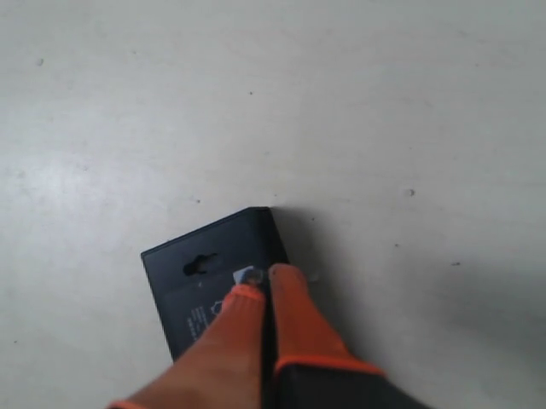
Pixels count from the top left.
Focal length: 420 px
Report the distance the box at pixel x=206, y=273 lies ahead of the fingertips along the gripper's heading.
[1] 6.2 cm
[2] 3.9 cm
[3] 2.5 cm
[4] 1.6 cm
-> 2
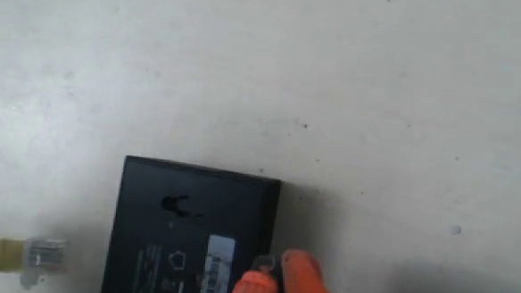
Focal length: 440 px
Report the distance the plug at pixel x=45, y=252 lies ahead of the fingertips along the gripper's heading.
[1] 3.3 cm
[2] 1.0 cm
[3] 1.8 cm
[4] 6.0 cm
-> 4
